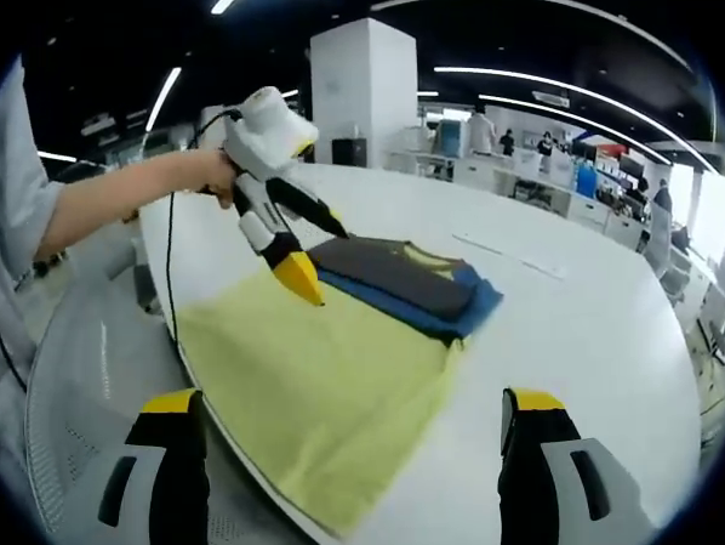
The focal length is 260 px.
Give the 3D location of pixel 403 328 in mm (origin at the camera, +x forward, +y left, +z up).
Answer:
(316, -51, -70)

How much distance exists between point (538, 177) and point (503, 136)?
404.2 cm

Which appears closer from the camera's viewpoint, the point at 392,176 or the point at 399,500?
the point at 399,500

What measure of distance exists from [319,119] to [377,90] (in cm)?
93.2

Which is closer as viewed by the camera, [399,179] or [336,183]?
[336,183]

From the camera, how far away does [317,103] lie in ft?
9.403

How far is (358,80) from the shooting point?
237.7cm

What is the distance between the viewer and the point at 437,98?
492.4 centimetres

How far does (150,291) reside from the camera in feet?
3.289

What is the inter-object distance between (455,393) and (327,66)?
11.800ft

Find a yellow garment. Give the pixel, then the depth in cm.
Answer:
(320, 390), 23.6 cm

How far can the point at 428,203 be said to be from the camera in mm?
798

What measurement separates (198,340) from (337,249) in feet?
0.964

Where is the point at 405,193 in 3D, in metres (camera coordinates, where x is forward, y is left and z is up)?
(0.900, -0.158, 0.288)

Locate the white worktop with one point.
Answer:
(599, 341)

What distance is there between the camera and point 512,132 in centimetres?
460.3

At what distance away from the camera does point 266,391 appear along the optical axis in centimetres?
23.1

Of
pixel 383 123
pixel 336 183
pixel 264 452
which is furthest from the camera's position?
pixel 383 123

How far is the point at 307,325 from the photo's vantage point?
1.045 ft
